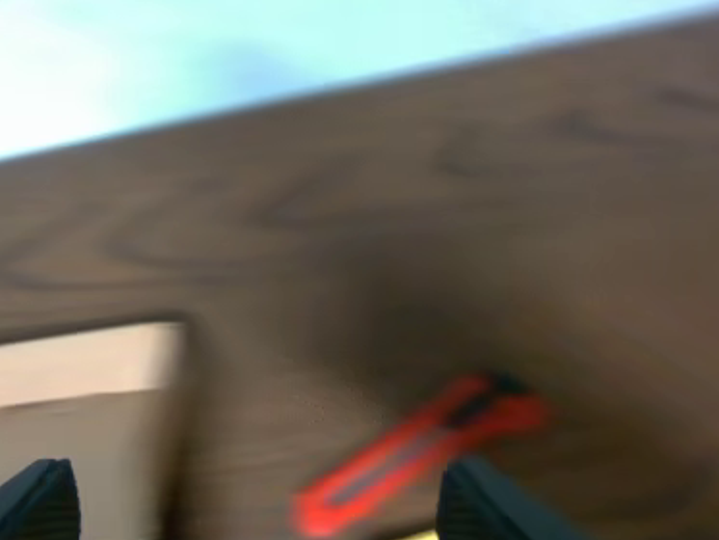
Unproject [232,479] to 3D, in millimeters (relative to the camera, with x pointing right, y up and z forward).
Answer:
(-73, -120, 350)

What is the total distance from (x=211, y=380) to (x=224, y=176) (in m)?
0.161

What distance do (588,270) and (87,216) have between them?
0.346 meters

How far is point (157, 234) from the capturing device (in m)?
0.433

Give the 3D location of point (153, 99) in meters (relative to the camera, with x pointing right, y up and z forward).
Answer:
(-0.161, 0.134, 0.471)

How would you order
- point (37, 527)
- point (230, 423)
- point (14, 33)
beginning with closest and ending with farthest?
point (37, 527)
point (230, 423)
point (14, 33)

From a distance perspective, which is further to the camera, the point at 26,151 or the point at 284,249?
the point at 26,151

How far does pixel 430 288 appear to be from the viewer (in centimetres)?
41.3

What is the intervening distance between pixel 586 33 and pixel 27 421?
0.494 metres

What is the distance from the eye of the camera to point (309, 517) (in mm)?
338

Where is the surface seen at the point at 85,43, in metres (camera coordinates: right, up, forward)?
(-0.198, 0.165, 0.427)

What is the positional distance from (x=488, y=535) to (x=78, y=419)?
315mm

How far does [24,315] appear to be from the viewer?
1.311 ft

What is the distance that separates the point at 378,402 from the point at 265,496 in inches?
3.36

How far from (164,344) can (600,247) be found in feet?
0.924

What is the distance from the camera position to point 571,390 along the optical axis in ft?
1.247

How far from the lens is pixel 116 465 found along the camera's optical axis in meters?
0.289

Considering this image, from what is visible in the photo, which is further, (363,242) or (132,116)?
(132,116)

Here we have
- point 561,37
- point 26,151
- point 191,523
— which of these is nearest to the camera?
point 191,523

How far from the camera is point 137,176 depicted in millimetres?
459

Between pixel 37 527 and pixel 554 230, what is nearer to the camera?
pixel 37 527

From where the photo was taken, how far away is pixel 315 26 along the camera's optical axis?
1.515 feet

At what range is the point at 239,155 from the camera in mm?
469
